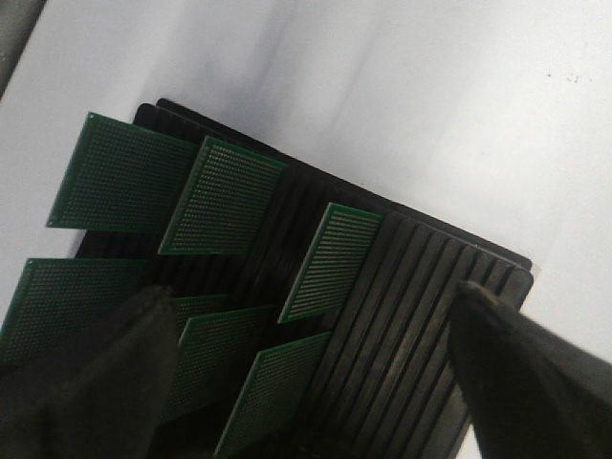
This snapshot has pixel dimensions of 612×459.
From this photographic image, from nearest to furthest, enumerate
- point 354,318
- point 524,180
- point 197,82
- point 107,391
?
point 107,391 < point 354,318 < point 524,180 < point 197,82

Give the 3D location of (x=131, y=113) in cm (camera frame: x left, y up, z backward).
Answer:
(12.4, 6.7, -33.2)

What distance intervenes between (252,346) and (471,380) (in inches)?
7.95

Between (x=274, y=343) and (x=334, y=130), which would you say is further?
(x=334, y=130)

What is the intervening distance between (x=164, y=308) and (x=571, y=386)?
0.250ft

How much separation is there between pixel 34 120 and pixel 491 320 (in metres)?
0.350

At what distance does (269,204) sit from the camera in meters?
0.285

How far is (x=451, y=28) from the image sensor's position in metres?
0.310

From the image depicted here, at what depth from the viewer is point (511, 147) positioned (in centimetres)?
30.2

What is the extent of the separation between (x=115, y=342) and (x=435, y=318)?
0.219 meters

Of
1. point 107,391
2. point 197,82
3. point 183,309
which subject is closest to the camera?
point 107,391

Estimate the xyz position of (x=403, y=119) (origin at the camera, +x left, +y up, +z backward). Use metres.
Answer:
(-0.064, 0.059, -0.310)

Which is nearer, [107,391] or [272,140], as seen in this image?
[107,391]

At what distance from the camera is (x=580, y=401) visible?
0.220 feet

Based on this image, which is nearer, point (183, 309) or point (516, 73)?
point (183, 309)

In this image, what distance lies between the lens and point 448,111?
0.307 m

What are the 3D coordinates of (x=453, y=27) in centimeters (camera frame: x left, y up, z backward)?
(-9.6, 11.9, -31.0)

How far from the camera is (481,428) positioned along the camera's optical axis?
9.4 cm

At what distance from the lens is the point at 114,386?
0.081 m

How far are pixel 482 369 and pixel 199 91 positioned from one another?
0.282m

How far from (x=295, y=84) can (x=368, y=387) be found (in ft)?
0.653

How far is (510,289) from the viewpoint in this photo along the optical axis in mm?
263

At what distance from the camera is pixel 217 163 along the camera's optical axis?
226 millimetres
